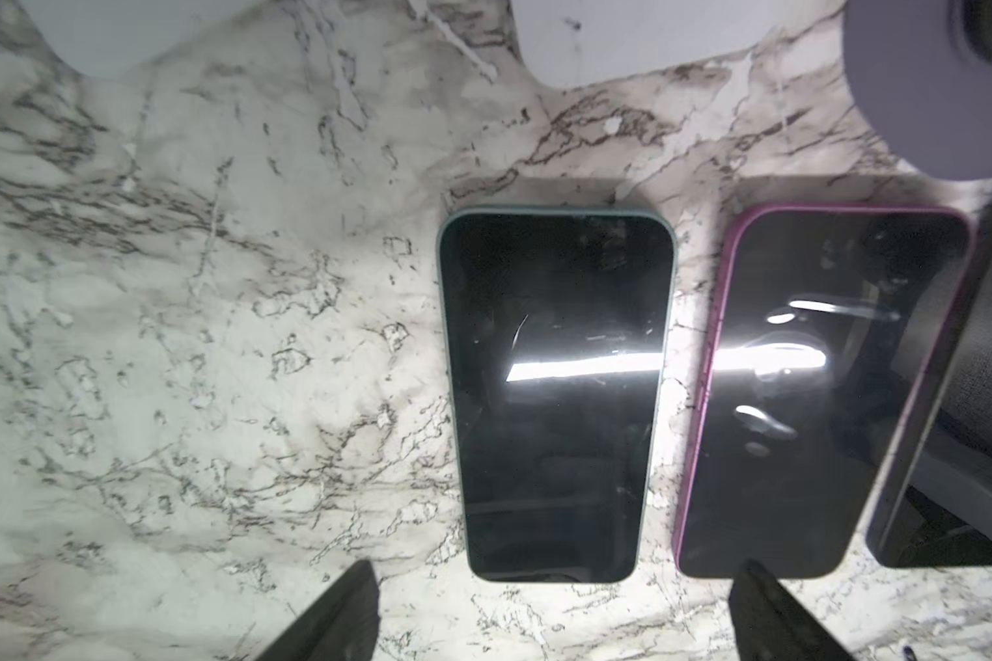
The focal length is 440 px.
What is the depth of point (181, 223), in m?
0.132
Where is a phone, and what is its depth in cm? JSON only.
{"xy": [556, 282], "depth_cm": 13.3}
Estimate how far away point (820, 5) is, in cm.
11.1
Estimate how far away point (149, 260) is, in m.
0.136
